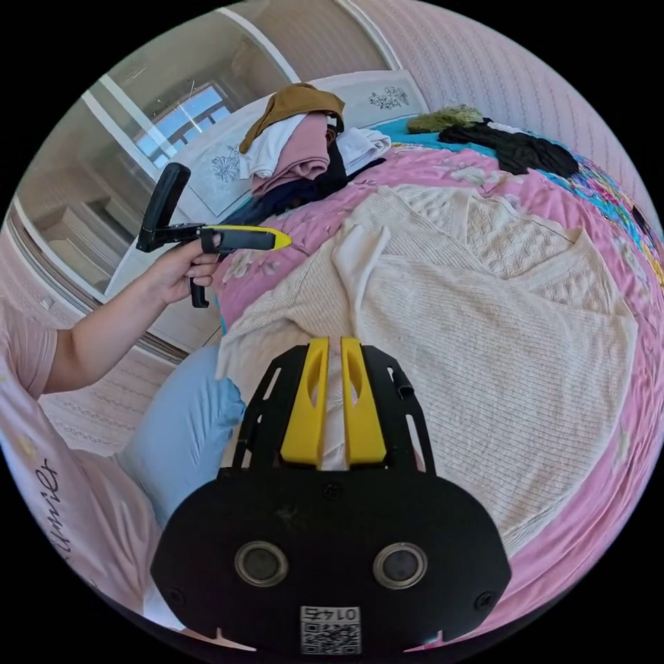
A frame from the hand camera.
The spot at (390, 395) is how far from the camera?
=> About 79 mm from the camera.
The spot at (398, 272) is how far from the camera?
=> About 300 mm from the camera.
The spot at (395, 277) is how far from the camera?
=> About 299 mm from the camera.
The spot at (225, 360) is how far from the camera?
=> About 389 mm from the camera.
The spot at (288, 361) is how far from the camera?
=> About 97 mm from the camera.
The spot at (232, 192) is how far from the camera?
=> About 929 mm from the camera.
